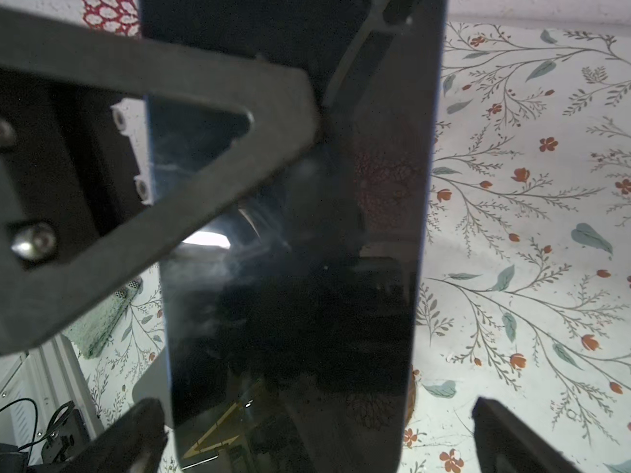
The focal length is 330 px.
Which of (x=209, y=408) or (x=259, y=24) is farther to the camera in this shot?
(x=209, y=408)

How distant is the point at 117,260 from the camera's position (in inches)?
2.65

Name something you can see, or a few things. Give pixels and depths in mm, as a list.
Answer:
- floral table [563,202]: 303 mm

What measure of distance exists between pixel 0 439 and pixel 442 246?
2.464 feet

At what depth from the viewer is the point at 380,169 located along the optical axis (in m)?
0.081

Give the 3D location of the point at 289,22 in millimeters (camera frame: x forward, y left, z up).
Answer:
(73, 6, 45)

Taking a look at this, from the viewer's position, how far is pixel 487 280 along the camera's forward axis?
307 mm

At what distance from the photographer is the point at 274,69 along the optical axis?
0.230ft

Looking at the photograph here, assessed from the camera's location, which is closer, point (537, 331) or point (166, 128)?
point (166, 128)

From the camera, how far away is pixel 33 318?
0.065 metres

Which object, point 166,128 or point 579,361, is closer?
point 166,128

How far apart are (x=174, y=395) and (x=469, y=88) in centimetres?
43.8

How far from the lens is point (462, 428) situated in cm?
27.1

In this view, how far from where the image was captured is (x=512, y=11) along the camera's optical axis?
0.432 meters

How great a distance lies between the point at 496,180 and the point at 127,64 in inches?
14.14

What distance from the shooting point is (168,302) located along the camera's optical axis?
0.088 meters

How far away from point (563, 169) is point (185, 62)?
0.367 meters

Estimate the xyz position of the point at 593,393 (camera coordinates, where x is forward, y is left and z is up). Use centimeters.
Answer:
(24.4, -21.2, -11.1)
